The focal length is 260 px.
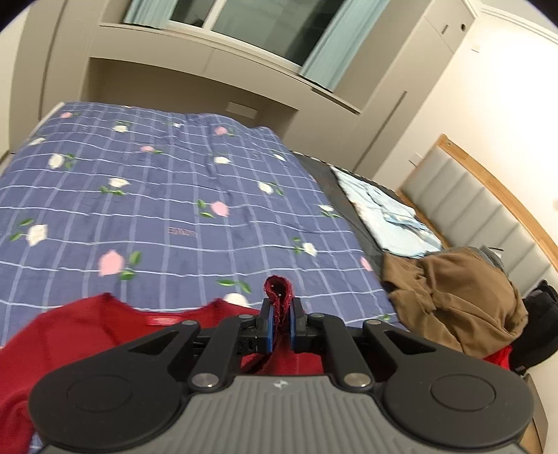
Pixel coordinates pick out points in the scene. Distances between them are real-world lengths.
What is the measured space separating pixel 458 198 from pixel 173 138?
5.339 feet

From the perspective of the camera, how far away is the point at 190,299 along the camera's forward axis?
0.398 metres

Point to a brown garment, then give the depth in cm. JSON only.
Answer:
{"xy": [453, 297], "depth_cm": 72.3}

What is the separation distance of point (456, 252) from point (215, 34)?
7.076 feet

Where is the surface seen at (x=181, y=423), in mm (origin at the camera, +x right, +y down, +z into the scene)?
(-22, 39, 42)

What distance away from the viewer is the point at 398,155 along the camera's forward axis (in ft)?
6.796

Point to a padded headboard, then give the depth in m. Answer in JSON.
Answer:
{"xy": [488, 209], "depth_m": 1.206}

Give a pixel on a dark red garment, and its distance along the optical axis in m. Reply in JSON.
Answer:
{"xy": [87, 335], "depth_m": 0.250}

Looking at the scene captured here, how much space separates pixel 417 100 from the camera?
177.2 centimetres

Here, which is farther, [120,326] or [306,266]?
[306,266]

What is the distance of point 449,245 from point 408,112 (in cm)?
122.1

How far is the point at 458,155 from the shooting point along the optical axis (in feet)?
4.648

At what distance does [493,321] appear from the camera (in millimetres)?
608

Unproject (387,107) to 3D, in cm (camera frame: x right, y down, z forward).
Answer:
(85.9, -108.7, 176.5)

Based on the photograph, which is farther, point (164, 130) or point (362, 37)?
point (362, 37)

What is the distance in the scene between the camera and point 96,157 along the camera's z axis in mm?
517

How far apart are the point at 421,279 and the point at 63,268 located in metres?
0.978

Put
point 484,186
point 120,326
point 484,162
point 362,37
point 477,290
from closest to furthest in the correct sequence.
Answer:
point 120,326
point 477,290
point 484,186
point 484,162
point 362,37

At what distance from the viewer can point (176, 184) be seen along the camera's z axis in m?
0.604

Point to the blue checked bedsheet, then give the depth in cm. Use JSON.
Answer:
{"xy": [167, 195], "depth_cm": 55.8}

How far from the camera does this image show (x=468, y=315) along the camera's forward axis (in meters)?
0.657
